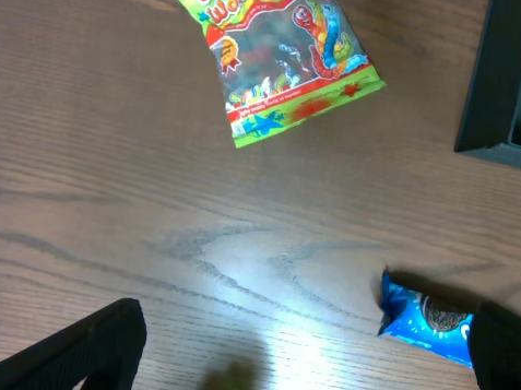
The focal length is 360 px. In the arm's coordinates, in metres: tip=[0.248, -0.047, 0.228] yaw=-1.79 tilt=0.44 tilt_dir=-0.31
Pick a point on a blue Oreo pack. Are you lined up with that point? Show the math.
Blue Oreo pack: at (424, 322)
Spot straight below the gripper: (292, 224)
Gap right in the picture ≈ 0.112 m
Gap up in the picture ≈ -0.078 m
Picture right, in the arm's axes = (cos(yaw), sin(yaw)) = (cos(-1.79), sin(-1.79)) = (-0.217, -0.976)
Picture up, in the arm's axes = (-sin(yaw), cos(yaw)) = (0.976, -0.217)
Move = gap right × picture right + gap up × picture up = 0.112 × (-0.217, -0.976) + (-0.078) × (0.976, -0.217) = (-0.100, -0.092) m
Target = tip + move = (0.248, -0.047) + (-0.100, -0.092) = (0.148, -0.139) m
Distance to move = √((-0.100)² + (-0.092)²) = 0.136 m
Lined up (within 0.02 m)? 0.136 ≥ 0.02, so no
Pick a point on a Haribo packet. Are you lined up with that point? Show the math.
Haribo packet: at (295, 63)
Spot straight below the gripper: (292, 224)
Gap right in the picture ≈ 0.002 m
Gap up in the picture ≈ 0.139 m
Picture right, in the arm's axes = (cos(yaw), sin(yaw)) = (cos(-1.79), sin(-1.79)) = (-0.217, -0.976)
Picture up, in the arm's axes = (-sin(yaw), cos(yaw)) = (0.976, -0.217)
Move = gap right × picture right + gap up × picture up = 0.002 × (-0.217, -0.976) + 0.139 × (0.976, -0.217) = (0.135, -0.032) m
Target = tip + move = (0.248, -0.047) + (0.135, -0.032) = (0.383, -0.079) m
Distance to move = √(0.135² + (-0.032)²) = 0.139 m
Lined up (within 0.02 m)? 0.139 ≥ 0.02, so no
